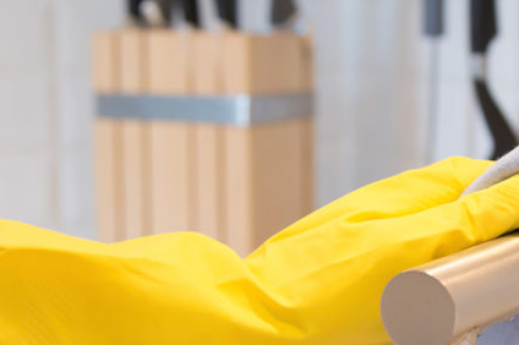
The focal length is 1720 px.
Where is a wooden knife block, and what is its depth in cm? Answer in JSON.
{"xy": [201, 135], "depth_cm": 120.3}
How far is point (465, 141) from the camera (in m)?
1.284
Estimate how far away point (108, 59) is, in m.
1.236
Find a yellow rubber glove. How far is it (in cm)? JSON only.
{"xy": [192, 308], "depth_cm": 66.2}
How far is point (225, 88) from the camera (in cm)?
118.9
